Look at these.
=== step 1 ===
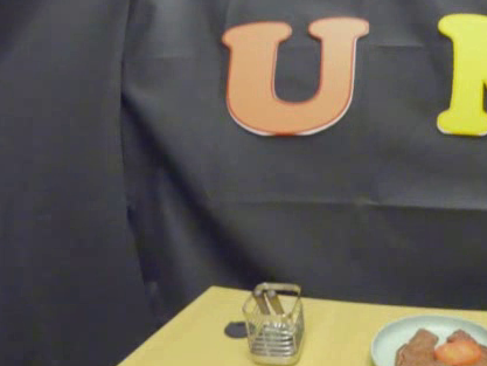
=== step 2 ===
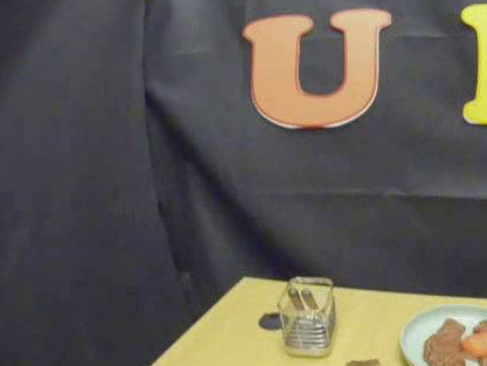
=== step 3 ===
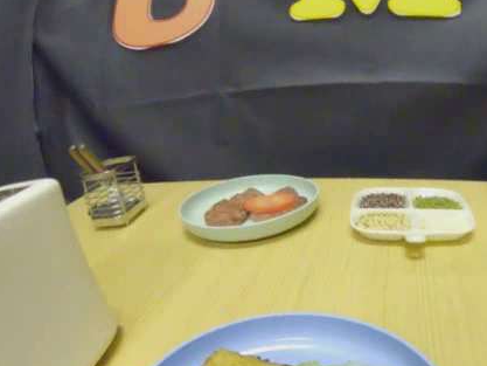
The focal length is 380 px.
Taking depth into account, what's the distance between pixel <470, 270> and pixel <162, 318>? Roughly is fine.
around 32 cm
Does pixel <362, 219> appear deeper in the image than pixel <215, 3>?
no
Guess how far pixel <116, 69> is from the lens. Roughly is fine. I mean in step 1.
around 79 cm
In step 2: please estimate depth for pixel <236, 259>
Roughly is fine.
around 92 cm
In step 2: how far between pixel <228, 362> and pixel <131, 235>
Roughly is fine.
around 42 cm
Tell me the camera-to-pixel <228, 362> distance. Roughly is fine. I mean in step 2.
around 51 cm
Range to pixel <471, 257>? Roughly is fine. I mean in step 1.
around 65 cm
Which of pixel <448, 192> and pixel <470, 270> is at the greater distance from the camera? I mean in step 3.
pixel <448, 192>
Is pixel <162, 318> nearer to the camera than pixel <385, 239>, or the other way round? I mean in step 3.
pixel <162, 318>
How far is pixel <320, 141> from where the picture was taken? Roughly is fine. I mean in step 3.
around 78 cm
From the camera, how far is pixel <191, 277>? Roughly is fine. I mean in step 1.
around 90 cm
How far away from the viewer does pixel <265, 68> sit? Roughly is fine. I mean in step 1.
around 80 cm
